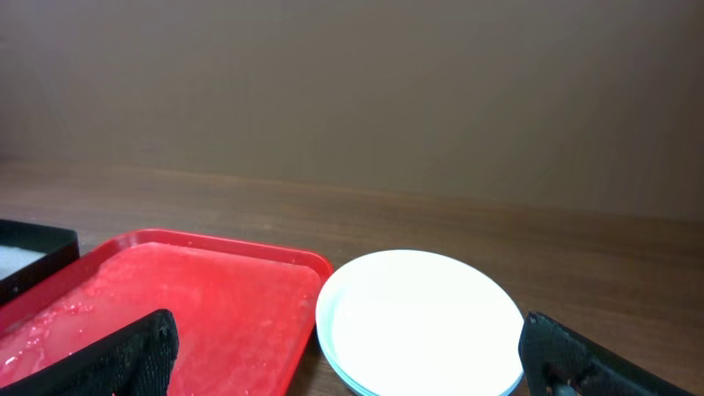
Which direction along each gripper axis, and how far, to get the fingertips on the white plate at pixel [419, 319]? 2.7 in right, then 7.2 in down, then 7.7 in forward
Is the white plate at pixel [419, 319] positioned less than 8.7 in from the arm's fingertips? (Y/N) N
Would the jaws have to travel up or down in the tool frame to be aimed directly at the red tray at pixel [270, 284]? Down
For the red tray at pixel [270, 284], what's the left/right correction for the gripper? 3.5 in left
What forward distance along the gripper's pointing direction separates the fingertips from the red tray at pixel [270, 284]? About 9.7 in
